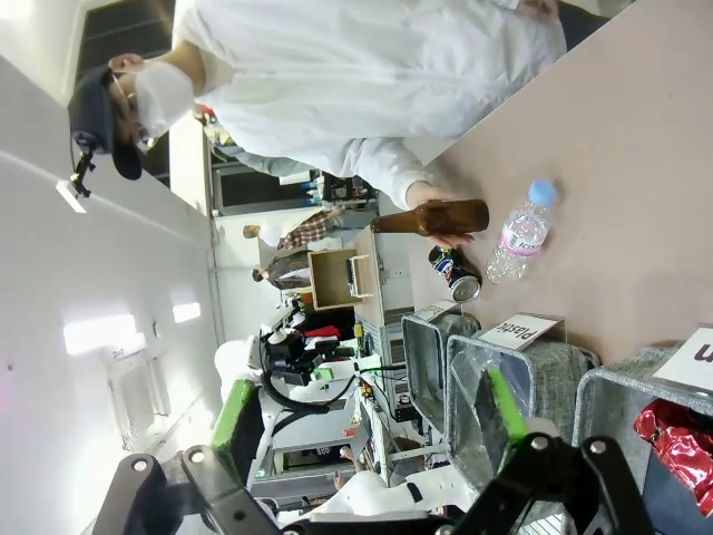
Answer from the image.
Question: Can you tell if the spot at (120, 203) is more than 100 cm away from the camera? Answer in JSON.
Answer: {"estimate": true}

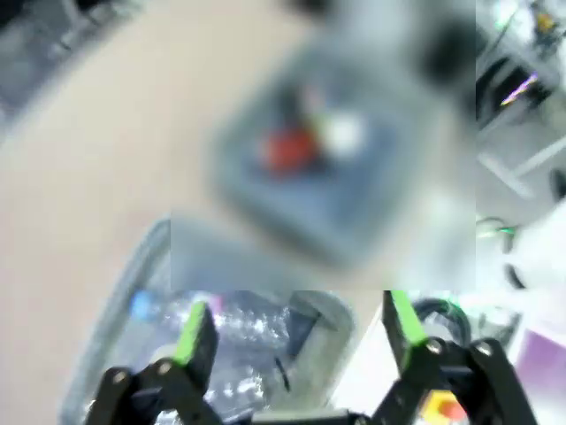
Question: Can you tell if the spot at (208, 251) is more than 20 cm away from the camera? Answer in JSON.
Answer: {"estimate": true}

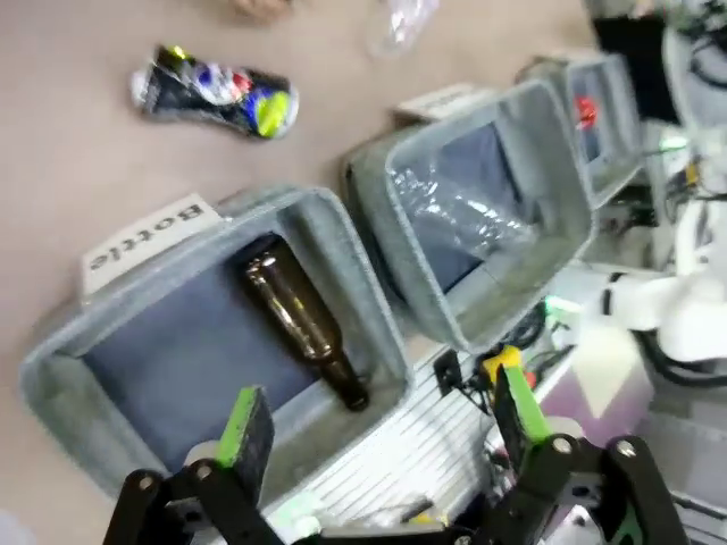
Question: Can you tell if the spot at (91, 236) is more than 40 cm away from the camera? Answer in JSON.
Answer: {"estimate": false}

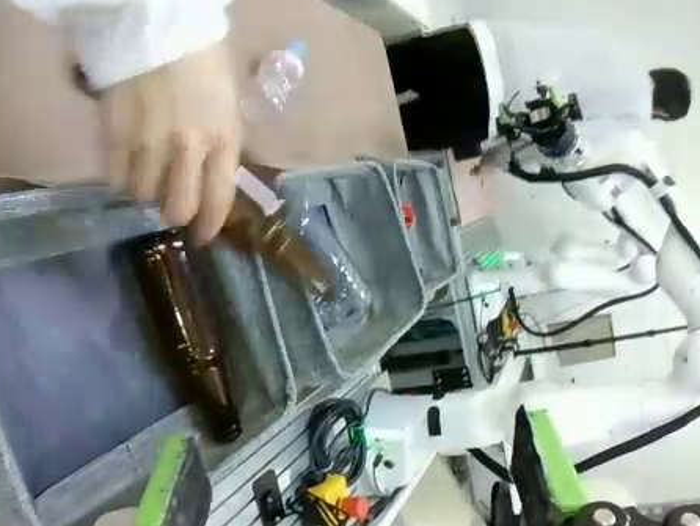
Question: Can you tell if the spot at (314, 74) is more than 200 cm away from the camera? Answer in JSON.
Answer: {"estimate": false}

